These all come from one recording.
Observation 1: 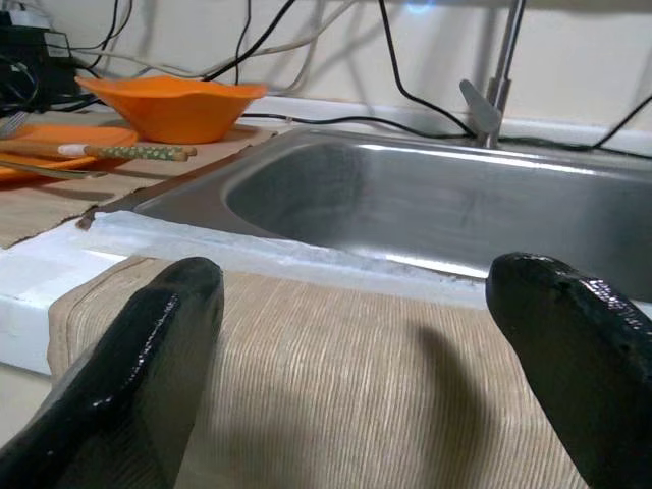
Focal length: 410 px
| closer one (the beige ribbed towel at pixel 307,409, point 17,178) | the beige ribbed towel at pixel 307,409 |
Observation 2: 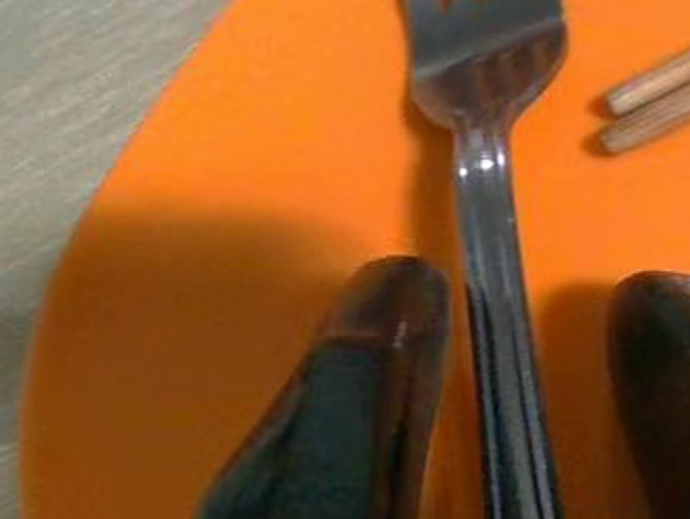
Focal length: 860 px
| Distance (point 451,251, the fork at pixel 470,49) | 3.4 centimetres |
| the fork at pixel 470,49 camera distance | 13.0 centimetres |
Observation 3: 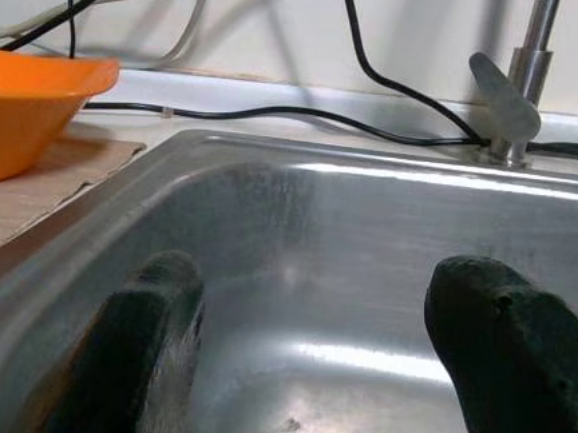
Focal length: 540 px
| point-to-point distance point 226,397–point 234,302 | 7.0 centimetres |
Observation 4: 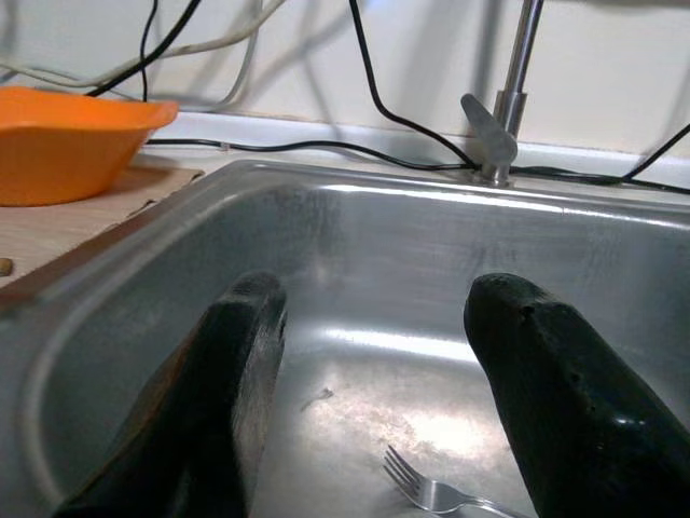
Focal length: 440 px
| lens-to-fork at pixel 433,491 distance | 32.1 centimetres |
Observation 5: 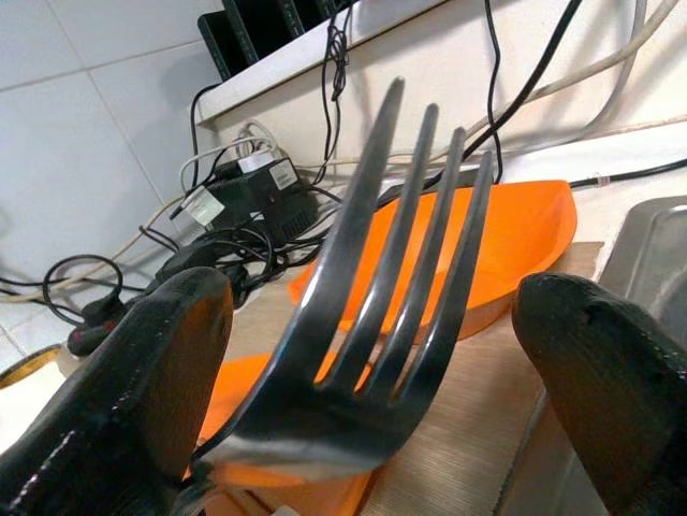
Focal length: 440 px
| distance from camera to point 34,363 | 46.0 centimetres |
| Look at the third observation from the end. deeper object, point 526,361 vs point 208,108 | point 208,108 |
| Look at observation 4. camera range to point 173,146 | 48.2 centimetres |
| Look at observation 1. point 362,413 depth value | 11.2 centimetres |
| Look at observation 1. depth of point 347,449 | 11.2 centimetres |
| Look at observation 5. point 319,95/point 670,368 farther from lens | point 319,95 |
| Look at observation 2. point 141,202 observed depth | 14.3 centimetres |
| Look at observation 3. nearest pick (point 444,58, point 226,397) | point 226,397 |
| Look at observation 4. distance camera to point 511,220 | 41.0 centimetres |
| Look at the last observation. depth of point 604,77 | 36.7 centimetres |
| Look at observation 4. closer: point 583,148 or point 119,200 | point 119,200 |
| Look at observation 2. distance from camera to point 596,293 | 10.8 centimetres |
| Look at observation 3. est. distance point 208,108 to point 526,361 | 45.8 centimetres |
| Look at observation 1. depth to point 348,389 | 11.5 centimetres |
